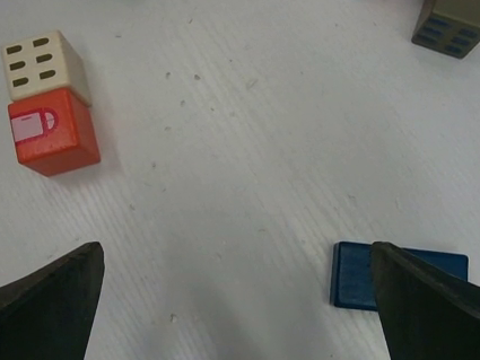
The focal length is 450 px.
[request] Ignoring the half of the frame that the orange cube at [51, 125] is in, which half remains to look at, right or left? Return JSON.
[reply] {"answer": "right"}
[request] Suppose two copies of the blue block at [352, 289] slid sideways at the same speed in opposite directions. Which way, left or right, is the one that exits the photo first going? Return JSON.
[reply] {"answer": "right"}
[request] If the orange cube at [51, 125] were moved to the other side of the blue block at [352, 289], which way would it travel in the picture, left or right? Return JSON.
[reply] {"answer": "right"}
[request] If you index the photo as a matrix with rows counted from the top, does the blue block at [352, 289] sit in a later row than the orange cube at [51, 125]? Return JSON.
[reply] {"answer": "yes"}
